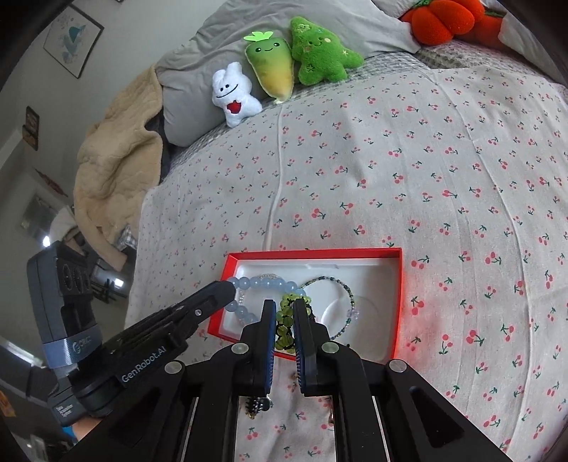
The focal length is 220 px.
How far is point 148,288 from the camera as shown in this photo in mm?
454

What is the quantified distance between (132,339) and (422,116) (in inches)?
15.42

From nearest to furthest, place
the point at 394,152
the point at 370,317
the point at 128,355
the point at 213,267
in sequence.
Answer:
the point at 128,355 → the point at 370,317 → the point at 394,152 → the point at 213,267

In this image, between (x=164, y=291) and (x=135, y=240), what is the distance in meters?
0.56

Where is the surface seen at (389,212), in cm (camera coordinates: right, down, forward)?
(11.3, -4.0, 21.8)

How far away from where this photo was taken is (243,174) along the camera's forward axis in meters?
0.39

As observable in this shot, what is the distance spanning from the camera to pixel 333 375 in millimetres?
68

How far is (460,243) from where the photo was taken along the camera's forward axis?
165 mm

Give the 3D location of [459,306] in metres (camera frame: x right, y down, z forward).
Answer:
(0.157, 0.052, 0.146)

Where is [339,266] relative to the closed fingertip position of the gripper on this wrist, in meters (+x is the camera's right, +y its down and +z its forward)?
(0.047, -0.021, 0.060)

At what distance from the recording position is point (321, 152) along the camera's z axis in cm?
30.9

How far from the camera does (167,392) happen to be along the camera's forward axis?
50 millimetres

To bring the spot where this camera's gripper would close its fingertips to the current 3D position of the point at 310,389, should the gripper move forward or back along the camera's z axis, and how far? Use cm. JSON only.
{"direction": "back", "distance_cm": 6.5}

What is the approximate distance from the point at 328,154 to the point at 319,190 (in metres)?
0.07

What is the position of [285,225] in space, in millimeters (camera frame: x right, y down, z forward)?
(0, -32, 291)

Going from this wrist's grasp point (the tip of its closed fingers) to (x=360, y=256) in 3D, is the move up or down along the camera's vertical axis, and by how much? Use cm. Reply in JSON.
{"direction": "up", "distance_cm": 3.1}

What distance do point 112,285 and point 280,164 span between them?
2.56 metres

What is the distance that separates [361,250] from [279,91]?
0.49 metres

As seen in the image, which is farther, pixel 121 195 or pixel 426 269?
pixel 121 195

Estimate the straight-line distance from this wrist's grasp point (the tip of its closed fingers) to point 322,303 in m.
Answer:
0.07

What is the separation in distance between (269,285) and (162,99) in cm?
89.9

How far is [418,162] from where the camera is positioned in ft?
0.74

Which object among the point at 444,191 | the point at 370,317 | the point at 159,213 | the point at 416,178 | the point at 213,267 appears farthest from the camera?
the point at 159,213

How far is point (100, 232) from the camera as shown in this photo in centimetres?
92.3

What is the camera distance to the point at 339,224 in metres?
0.25

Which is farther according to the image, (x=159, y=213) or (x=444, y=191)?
(x=159, y=213)

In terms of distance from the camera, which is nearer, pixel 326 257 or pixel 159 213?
pixel 326 257
